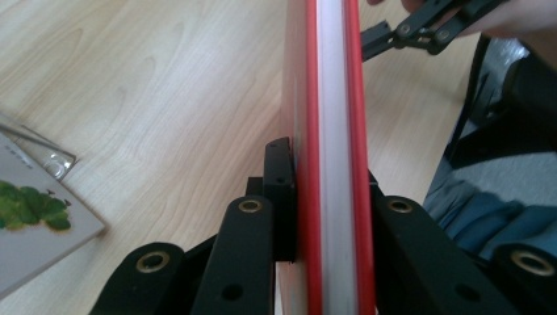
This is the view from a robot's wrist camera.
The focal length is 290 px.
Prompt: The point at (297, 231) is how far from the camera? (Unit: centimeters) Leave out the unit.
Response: 7.9

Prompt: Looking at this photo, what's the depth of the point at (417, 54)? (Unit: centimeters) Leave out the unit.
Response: 39.4

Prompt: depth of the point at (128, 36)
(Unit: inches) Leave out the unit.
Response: 11.1

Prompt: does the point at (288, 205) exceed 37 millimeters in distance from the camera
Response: Yes.

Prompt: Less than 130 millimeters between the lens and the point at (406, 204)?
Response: Yes.

